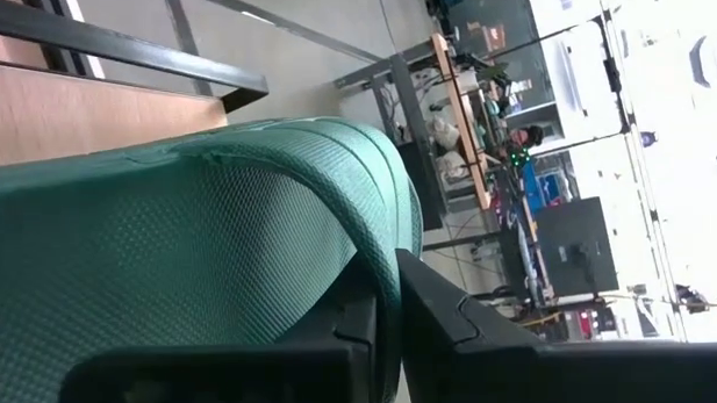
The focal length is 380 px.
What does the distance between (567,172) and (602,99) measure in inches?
30.27

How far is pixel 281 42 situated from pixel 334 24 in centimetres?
87.7

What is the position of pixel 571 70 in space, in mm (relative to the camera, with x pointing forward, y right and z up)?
(3787, 2141, 1322)

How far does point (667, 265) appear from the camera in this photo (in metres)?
3.647

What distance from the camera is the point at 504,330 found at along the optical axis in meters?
0.063

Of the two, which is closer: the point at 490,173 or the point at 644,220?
the point at 490,173

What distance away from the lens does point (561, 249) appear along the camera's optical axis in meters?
2.653

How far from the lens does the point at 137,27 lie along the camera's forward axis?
1.377m

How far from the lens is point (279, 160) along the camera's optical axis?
0.082 metres

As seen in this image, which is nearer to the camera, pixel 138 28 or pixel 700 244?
pixel 138 28

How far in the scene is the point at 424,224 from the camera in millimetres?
2442

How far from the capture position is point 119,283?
0.107 meters

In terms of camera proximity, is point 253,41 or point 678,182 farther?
point 678,182

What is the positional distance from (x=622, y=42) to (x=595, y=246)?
7.323 ft

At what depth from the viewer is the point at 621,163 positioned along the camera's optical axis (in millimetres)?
3700

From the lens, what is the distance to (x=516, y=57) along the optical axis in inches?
164.51

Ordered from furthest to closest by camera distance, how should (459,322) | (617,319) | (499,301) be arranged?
(617,319), (499,301), (459,322)

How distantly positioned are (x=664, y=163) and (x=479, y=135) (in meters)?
2.164

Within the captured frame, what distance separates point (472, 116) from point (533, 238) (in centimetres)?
99.7

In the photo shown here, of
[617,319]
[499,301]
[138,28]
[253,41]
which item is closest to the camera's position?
[138,28]

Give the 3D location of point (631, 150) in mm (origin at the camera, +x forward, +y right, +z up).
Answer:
(3634, 2636, 493)

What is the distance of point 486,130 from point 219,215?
2.791m

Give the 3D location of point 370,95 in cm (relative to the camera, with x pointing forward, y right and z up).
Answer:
(336.2, 10.2, 94.0)
